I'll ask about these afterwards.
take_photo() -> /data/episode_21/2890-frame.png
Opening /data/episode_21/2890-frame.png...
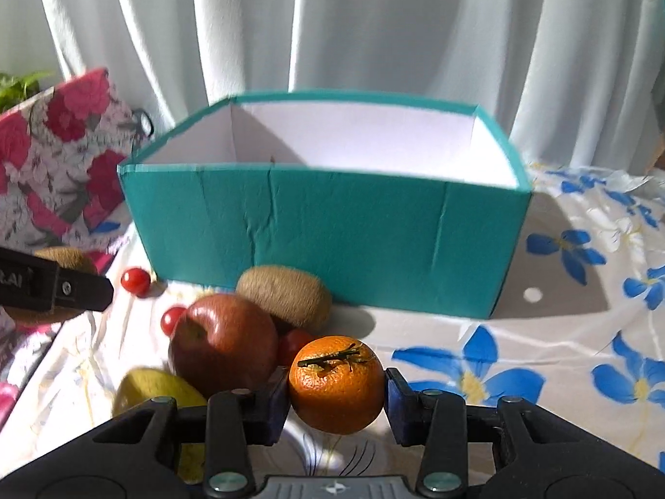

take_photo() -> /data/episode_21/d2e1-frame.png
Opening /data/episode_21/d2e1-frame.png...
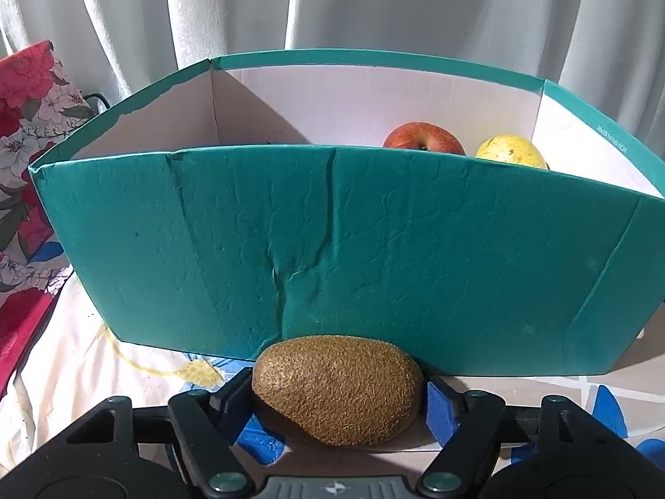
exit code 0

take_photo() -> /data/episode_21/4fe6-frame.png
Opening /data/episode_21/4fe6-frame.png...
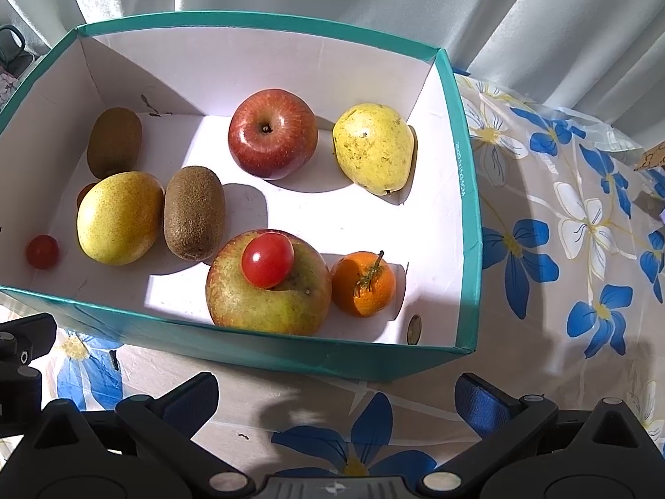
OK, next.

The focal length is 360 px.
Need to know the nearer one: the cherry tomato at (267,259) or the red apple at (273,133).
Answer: The cherry tomato.
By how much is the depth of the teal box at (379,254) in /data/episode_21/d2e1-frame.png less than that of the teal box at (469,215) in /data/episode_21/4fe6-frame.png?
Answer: 4.4 cm.
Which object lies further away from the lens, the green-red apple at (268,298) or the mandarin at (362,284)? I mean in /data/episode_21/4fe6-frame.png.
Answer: The mandarin.
